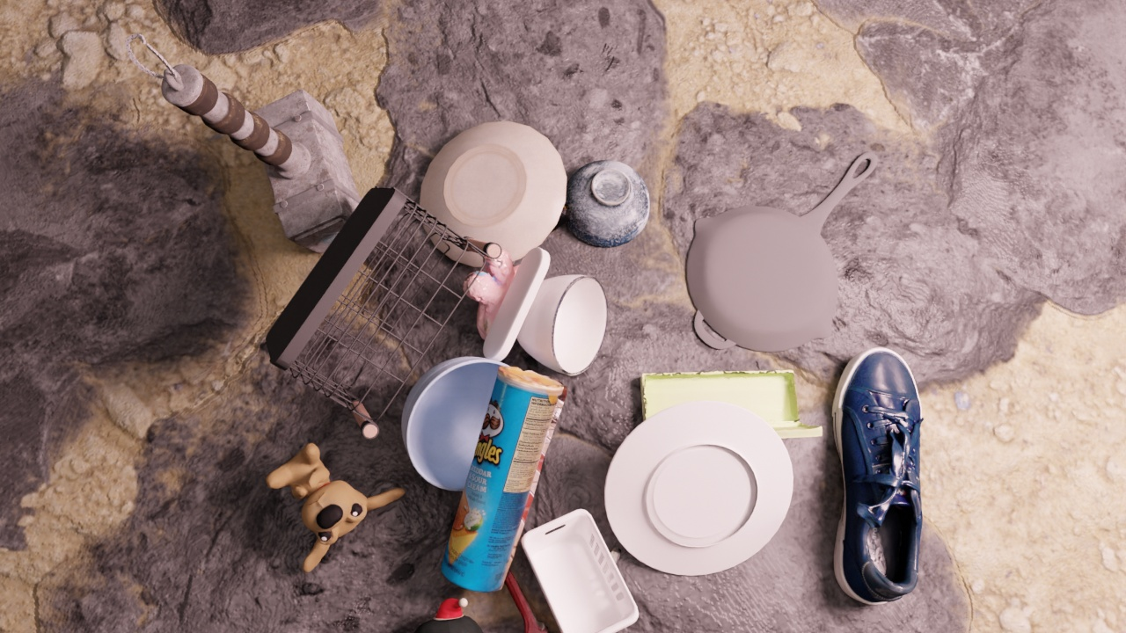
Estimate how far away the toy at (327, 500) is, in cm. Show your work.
Endpoints: (302, 570), (402, 488)
Actual size ~ 13.8 cm
Size in the image = sqrt((402 - 302)**2 + (570 - 488)**2) = 129 px
Focal length ~ 810 px
Depth = focal length * actual size / size in the image = 810 * 13.8 / 129 = 86.7 cm
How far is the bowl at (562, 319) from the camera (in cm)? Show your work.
Endpoints: (588, 276), (546, 367)
Actual size ~ 11.6 cm
Size in the image = sqrt((588 - 546)**2 + (367 - 276)**2) = 100 px
Depth = focal length * actual size / size in the image = 810 * 11.6 / 100 = 94.0 cm
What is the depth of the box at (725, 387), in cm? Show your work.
Endpoints: (641, 407), (797, 404)
Actual size ~ 18.0 cm
Size in the image = sqrt((797 - 641)**2 + (407 - 404)**2) = 156 px
Depth = focal length * actual size / size in the image = 810 * 18.0 / 156 = 93.5 cm
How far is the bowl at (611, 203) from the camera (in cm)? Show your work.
Endpoints: (606, 160), (606, 248)
Actual size ~ 10.9 cm
Size in the image = 248 - 160 = 88 px
Depth = focal length * actual size / size in the image = 810 * 10.9 / 88 = 100.3 cm
